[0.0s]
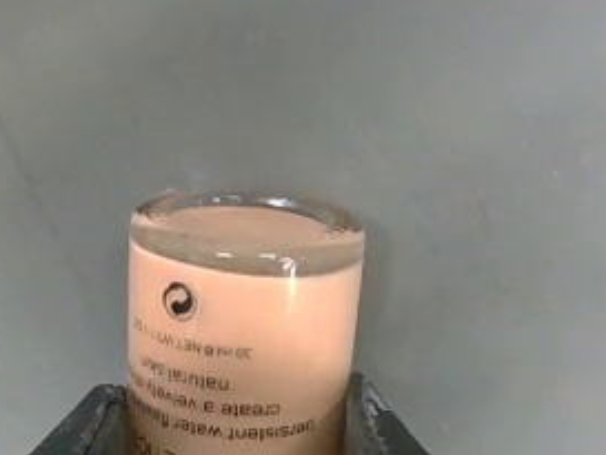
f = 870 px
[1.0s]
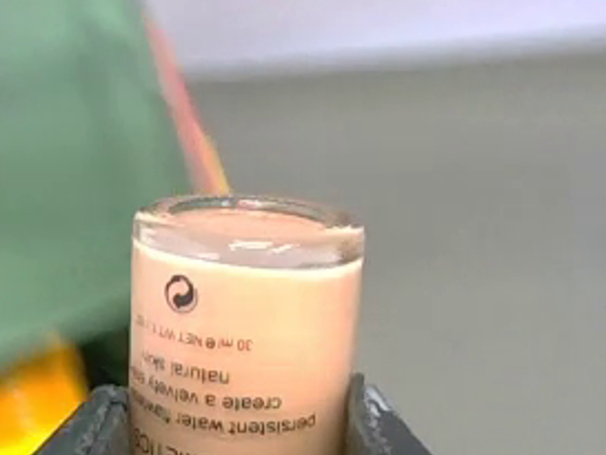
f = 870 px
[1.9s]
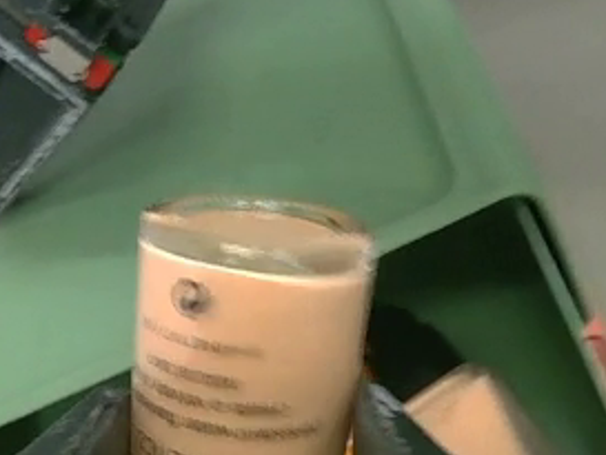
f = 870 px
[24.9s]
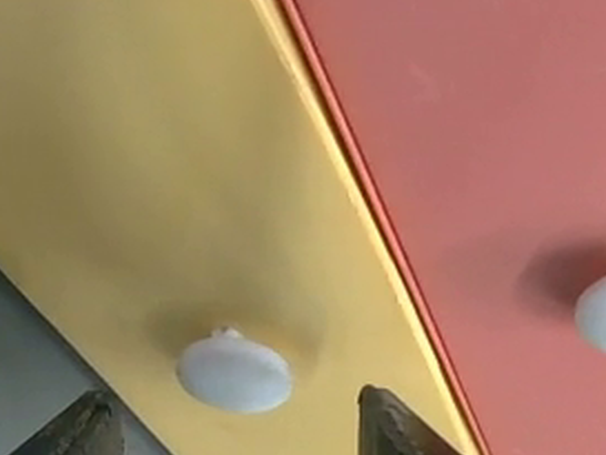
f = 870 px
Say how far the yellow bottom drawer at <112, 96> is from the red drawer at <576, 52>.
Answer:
5.9cm
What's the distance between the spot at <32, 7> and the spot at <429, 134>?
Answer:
5.5cm
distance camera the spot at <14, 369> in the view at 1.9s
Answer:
22.6cm
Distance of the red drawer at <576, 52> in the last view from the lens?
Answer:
10.9cm
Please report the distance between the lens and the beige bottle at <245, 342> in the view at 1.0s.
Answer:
12.3cm
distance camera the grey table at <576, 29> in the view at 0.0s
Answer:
13.6cm
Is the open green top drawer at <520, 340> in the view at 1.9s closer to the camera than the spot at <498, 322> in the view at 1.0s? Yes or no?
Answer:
Yes
